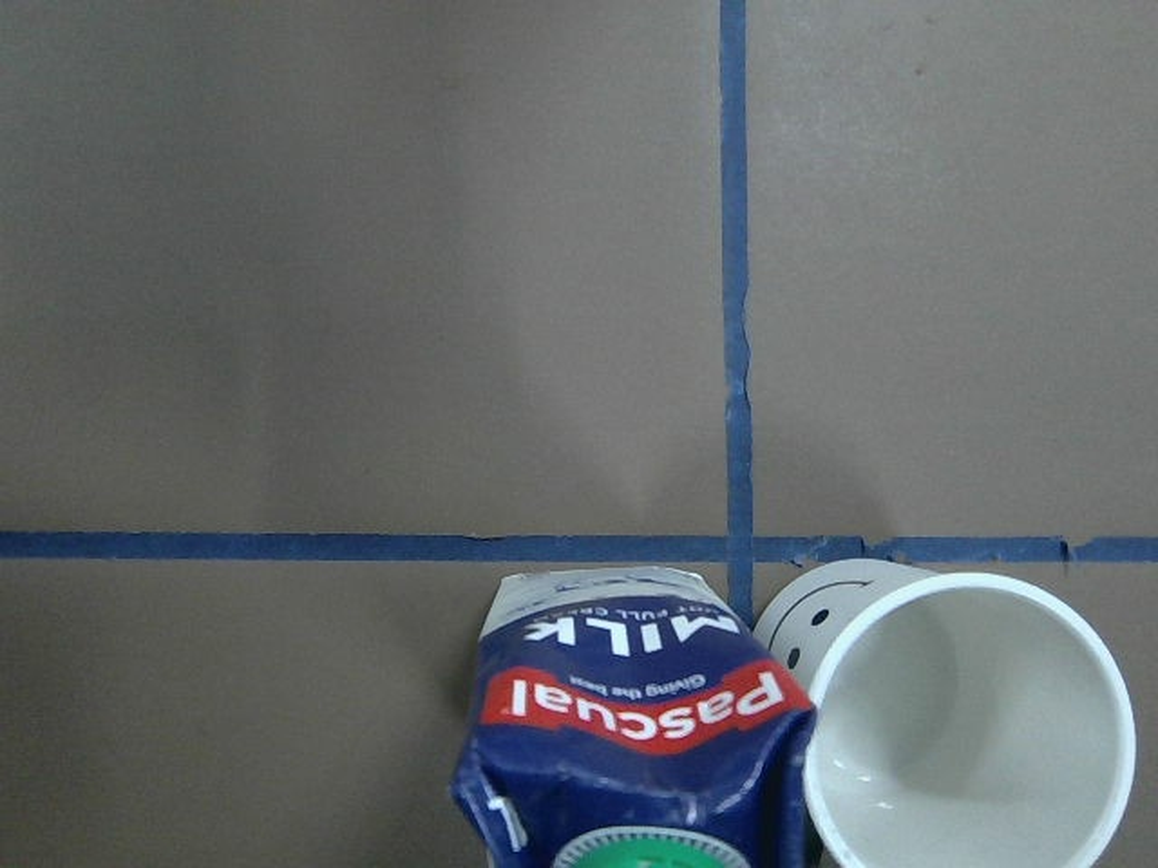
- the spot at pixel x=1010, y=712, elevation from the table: 5.3 cm
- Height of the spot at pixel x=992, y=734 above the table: 4.4 cm
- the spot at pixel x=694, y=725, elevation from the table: 13.7 cm
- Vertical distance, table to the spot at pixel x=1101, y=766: 8.6 cm
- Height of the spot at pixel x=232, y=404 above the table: 0.0 cm
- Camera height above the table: 31.7 cm
